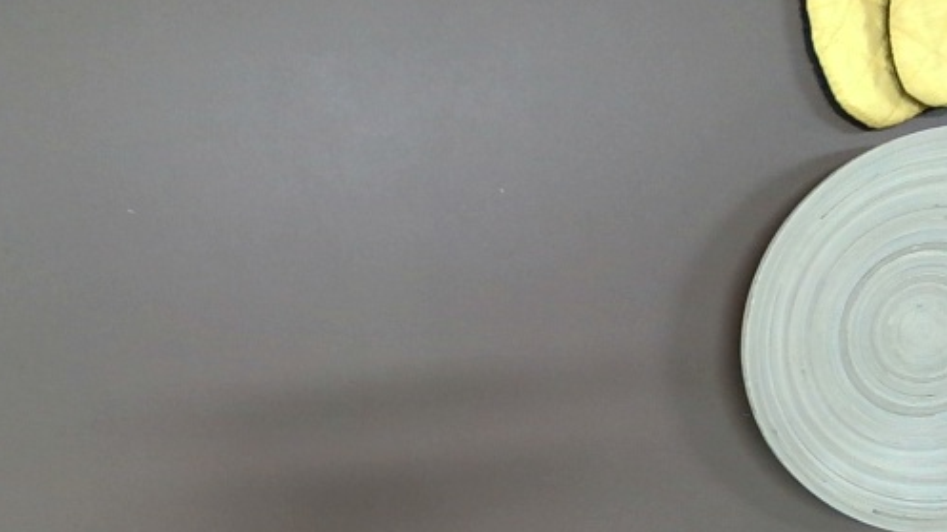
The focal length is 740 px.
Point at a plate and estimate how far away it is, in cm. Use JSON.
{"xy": [860, 344], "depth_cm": 54.7}
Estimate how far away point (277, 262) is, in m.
0.56
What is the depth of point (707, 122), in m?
0.54
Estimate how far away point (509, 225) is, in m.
0.56
